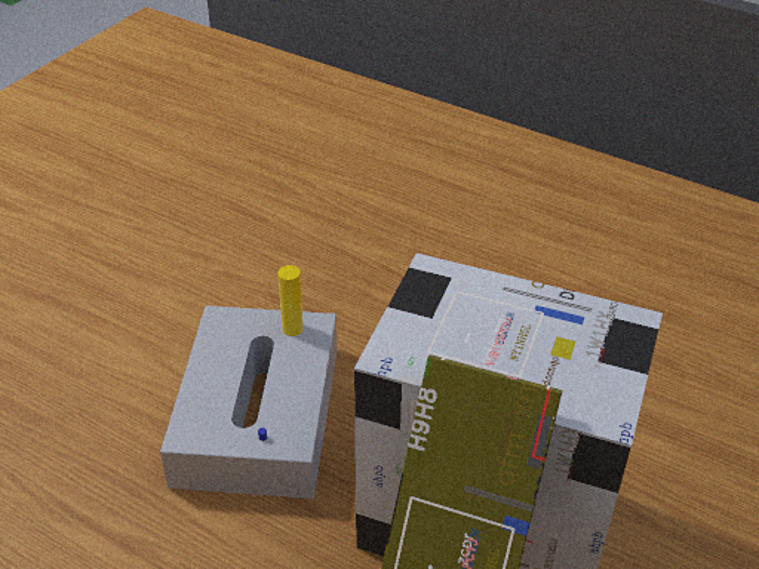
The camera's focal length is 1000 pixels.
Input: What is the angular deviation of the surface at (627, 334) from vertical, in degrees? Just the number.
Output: 90
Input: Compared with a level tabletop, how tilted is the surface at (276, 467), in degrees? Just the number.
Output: 89
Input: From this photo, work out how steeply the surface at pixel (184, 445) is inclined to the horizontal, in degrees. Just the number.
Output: 2
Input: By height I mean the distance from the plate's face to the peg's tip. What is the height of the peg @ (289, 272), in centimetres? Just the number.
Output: 5
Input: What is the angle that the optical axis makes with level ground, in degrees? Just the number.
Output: 42
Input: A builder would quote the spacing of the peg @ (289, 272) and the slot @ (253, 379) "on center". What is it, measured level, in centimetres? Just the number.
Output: 5
